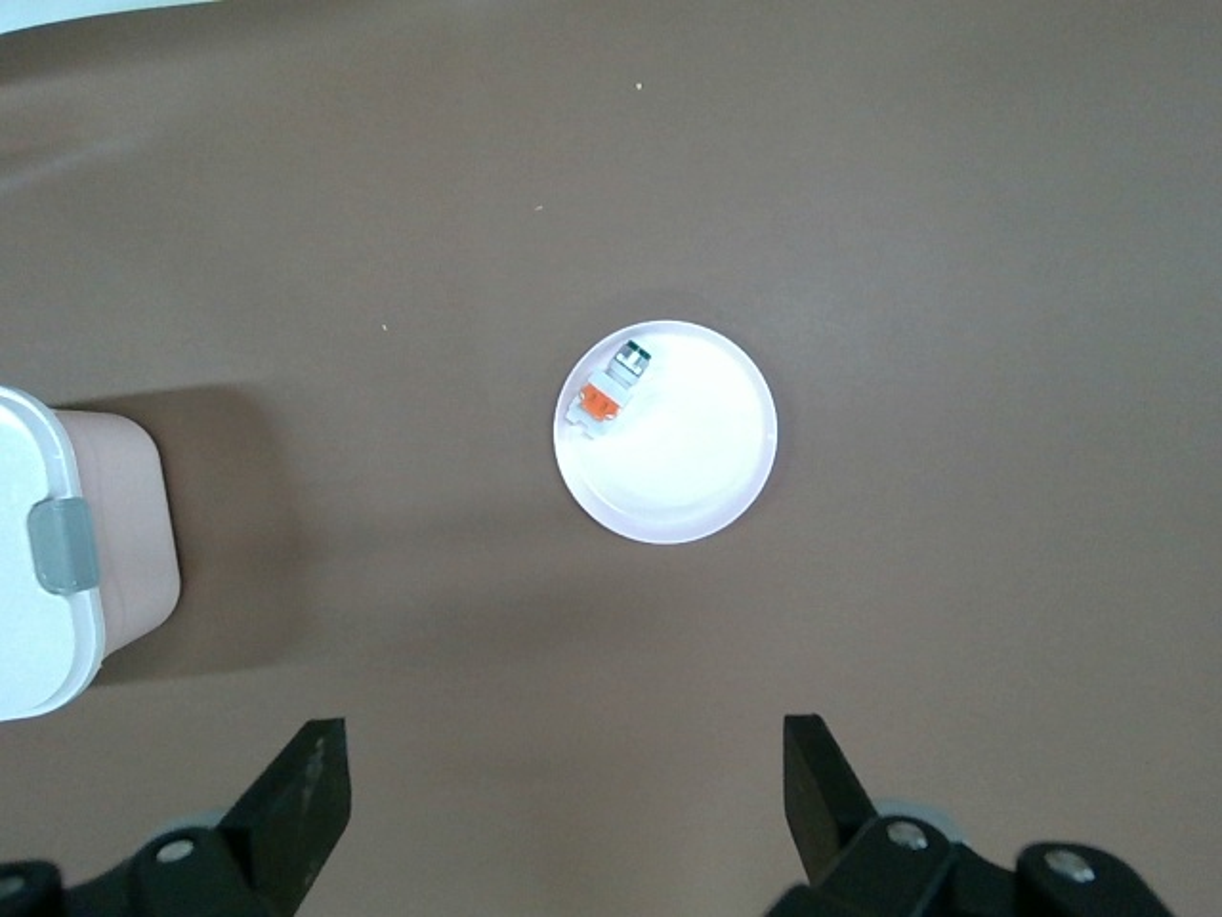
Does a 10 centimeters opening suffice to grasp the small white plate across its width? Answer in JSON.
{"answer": false}

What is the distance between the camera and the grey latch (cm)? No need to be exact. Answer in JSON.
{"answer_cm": 50}

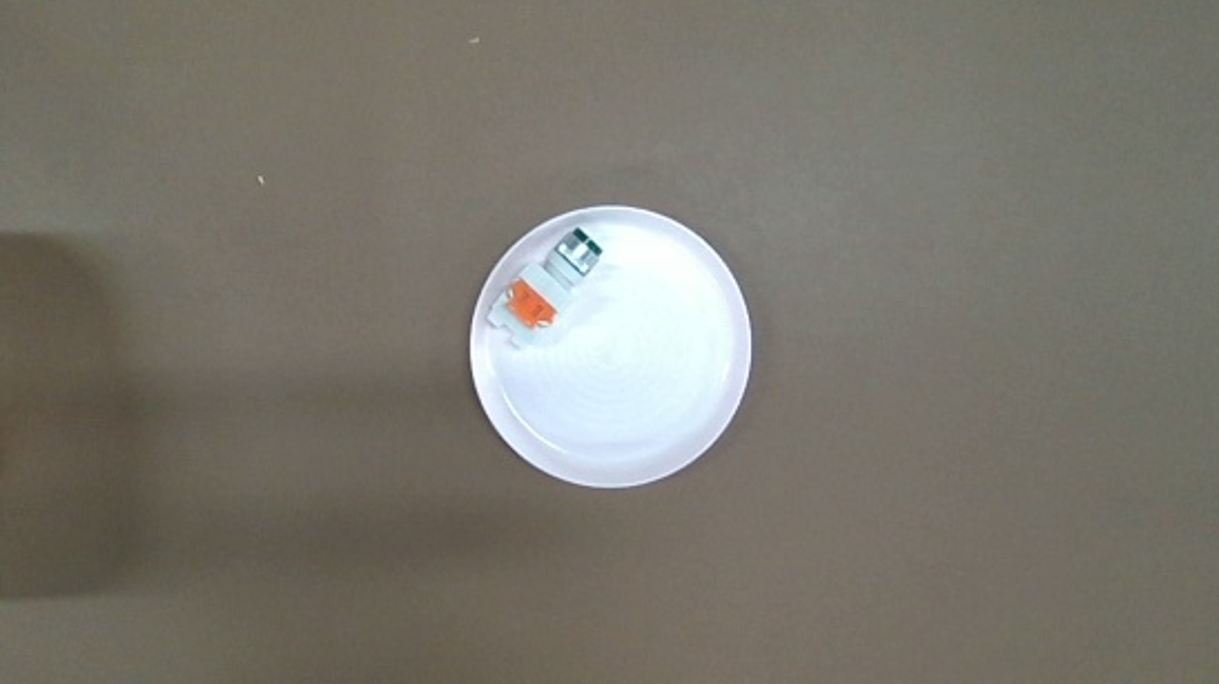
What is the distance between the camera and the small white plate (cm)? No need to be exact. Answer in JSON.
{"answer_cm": 58}

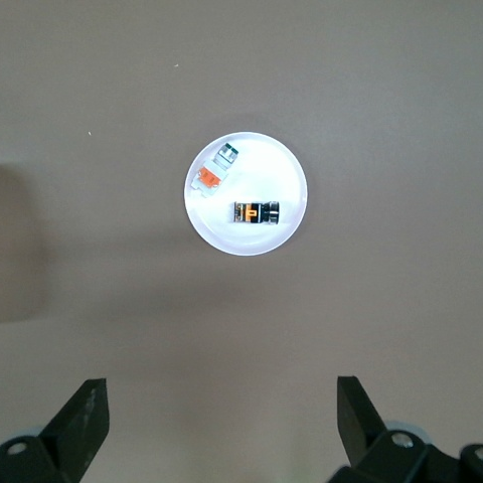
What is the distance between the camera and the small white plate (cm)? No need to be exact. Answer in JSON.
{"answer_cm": 59}

